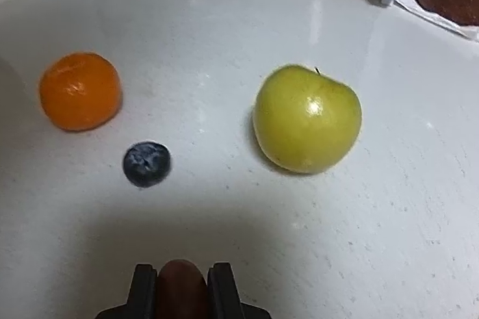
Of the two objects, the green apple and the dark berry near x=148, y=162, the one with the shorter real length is the dark berry.
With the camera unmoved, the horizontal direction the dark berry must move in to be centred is right.
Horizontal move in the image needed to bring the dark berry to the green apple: right.
